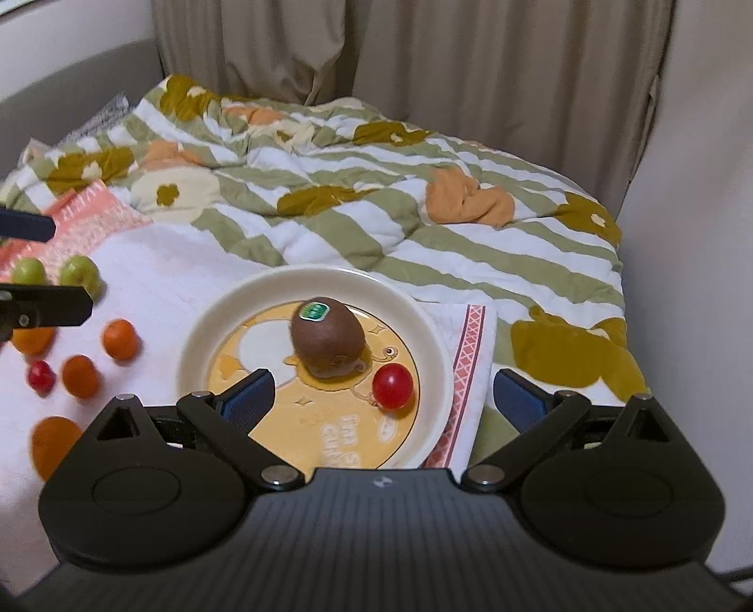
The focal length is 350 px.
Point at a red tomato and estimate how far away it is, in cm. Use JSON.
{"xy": [390, 387], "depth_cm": 23.0}
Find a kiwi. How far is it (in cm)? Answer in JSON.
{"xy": [328, 338], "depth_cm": 23.7}
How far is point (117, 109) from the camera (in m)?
1.054
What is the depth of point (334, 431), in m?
0.227
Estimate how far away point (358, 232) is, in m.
0.637
